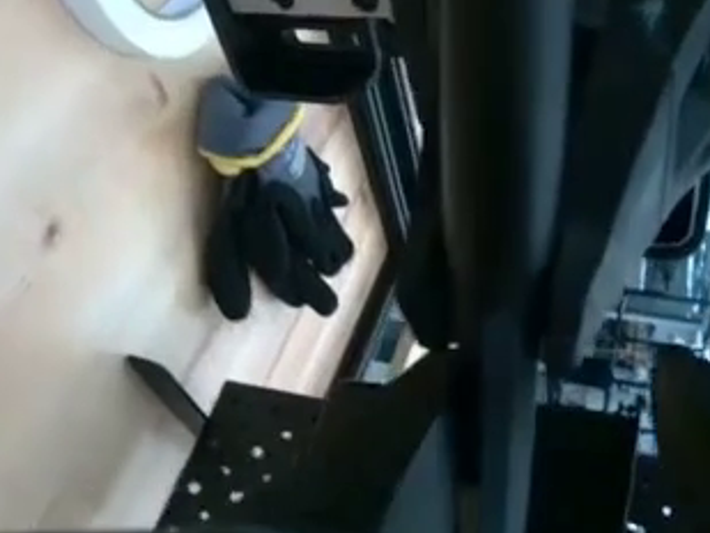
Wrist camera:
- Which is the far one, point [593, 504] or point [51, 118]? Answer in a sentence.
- In this photo, of point [593, 504] and point [51, 118], the more distant one is point [51, 118].
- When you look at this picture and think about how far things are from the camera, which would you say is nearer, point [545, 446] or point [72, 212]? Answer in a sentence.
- Depth-wise, of point [545, 446] and point [72, 212], the nearer is point [545, 446].
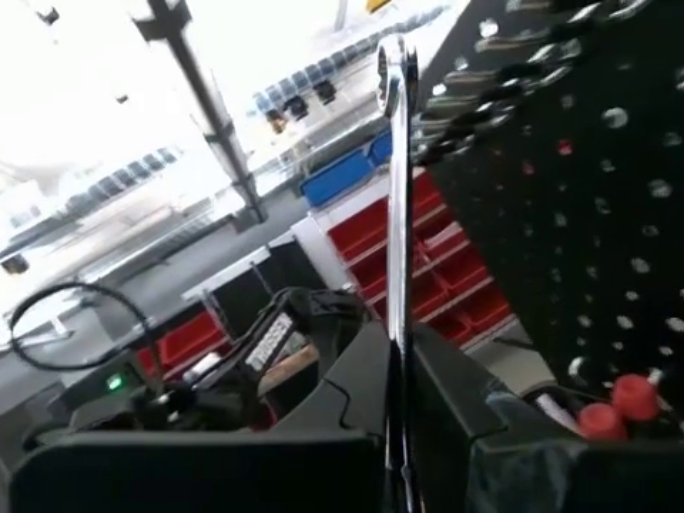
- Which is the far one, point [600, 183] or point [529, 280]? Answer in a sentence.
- In this photo, of point [600, 183] and point [529, 280], the more distant one is point [529, 280].
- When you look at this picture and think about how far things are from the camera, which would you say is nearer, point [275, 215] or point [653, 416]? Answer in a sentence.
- Depth-wise, of point [275, 215] and point [653, 416], the nearer is point [653, 416].
